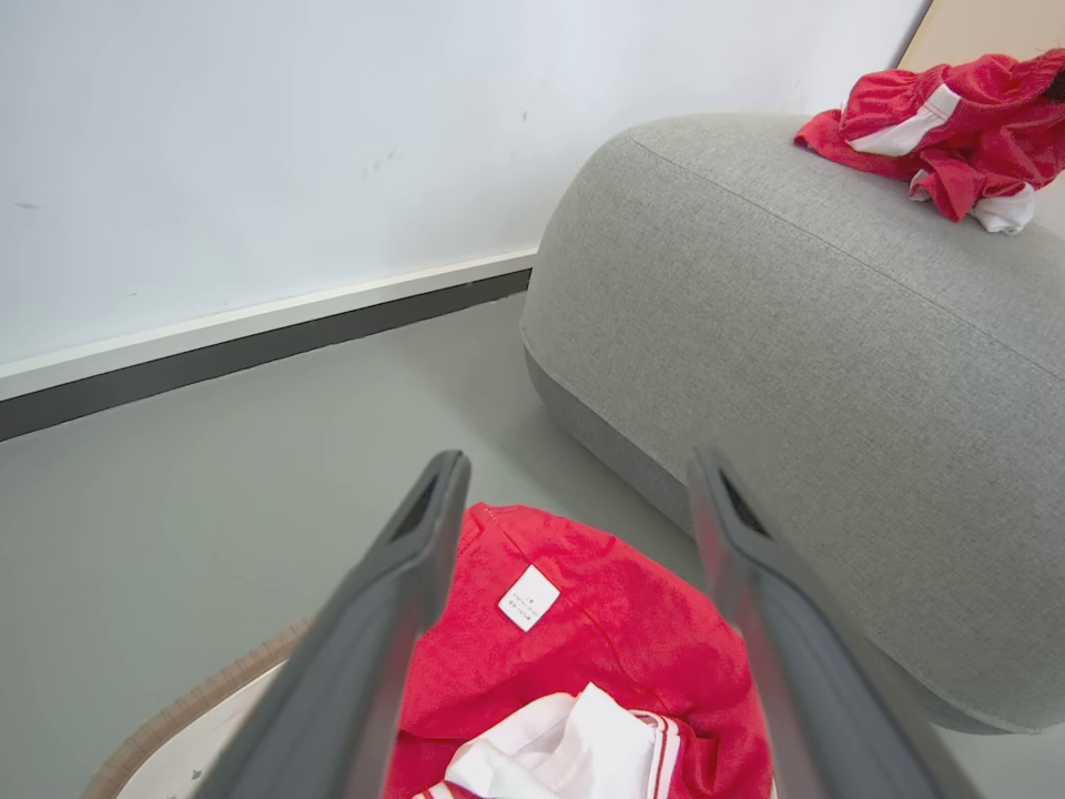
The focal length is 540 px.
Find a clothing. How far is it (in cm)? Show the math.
Pixel: (955, 129)
Opposite edges: (938, 67), (951, 220)
Apparent span = sqrt((951 - 938)**2 + (220 - 67)**2) = 154 px
True span ~ 10.7 cm
Distance = focal length * true span / apparent span = 540 * 10.7 / 154 = 37.5 cm
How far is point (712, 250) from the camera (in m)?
0.390
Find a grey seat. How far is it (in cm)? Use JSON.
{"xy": [965, 390], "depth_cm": 32.2}
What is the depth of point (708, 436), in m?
0.433
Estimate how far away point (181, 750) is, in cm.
22.7
